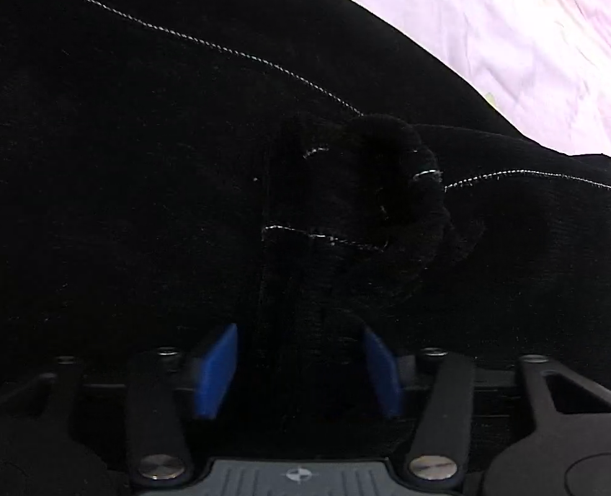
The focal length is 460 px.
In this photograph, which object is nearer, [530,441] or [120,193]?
[530,441]

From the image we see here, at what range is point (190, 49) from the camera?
0.530 ft

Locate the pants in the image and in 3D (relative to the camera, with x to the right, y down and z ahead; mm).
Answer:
[79, 131], at (-74, -37, 134)

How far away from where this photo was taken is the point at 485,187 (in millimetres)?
190

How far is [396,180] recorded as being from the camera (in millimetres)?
159

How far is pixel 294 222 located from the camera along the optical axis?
6.02 inches

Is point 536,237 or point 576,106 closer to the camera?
point 536,237

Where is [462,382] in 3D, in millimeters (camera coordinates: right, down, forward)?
(32, 28, 88)

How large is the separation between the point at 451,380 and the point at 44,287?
0.380 feet

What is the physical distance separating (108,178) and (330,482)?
0.114 meters

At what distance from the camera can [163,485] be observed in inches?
2.26

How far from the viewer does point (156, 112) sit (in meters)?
0.147

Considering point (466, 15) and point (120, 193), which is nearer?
point (120, 193)

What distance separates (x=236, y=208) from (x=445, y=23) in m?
0.250

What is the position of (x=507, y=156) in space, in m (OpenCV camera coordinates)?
(0.092, -0.040, 0.193)

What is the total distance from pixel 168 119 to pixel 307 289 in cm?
7.4

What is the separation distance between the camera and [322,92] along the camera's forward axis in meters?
0.178

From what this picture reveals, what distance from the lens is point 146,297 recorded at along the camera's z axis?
0.439 ft
